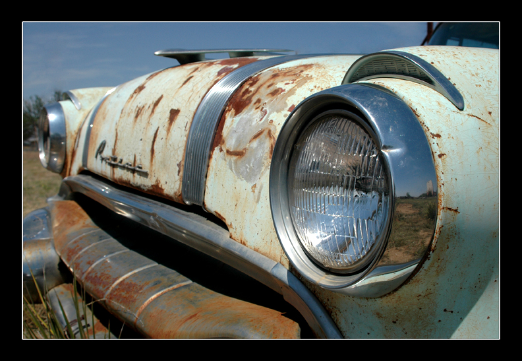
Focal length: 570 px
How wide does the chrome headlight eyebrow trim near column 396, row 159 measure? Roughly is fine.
~0.24 m
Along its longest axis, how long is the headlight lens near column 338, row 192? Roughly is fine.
~0.20 m
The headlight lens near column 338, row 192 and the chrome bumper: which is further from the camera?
the chrome bumper
